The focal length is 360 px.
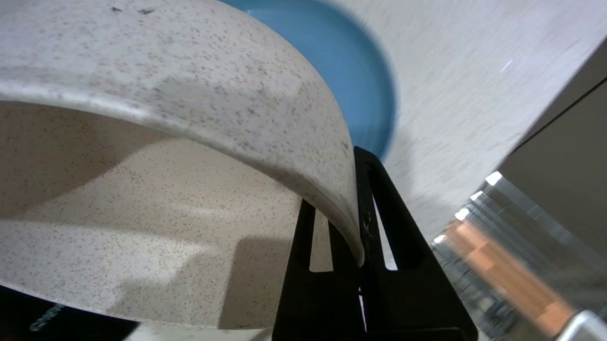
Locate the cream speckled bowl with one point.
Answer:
(145, 112)

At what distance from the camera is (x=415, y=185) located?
0.226 metres

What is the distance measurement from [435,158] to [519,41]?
0.121 metres

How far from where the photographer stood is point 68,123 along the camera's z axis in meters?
0.135

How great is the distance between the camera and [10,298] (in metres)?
0.221

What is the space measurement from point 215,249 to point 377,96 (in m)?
0.153

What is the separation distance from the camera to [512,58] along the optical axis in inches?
10.19

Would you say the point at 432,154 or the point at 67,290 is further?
the point at 432,154

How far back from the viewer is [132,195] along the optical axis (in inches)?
6.24

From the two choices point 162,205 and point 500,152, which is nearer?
point 162,205

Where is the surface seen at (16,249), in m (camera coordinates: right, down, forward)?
(-0.106, 0.029, 0.135)

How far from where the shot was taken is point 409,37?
268 millimetres

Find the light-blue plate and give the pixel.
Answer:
[351,68]

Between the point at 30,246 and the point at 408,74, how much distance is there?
9.24 inches

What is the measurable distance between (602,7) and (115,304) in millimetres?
384

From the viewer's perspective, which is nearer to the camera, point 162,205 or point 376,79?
point 162,205

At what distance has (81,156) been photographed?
0.144 m

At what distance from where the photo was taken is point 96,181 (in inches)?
5.95

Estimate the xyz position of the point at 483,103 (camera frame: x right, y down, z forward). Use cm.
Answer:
(12.4, -4.6, 24.6)
